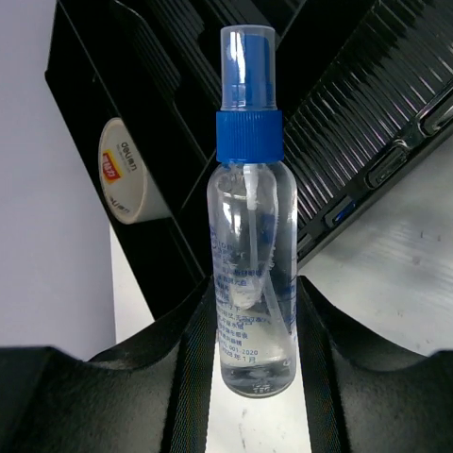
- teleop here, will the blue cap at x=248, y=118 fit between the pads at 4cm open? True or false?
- true
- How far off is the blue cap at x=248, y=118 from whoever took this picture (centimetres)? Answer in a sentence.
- In this image, the depth of the blue cap at x=248, y=118 is roughly 11cm.
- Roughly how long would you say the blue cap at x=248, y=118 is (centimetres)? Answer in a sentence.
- The estimated length of the blue cap at x=248, y=118 is 4cm.
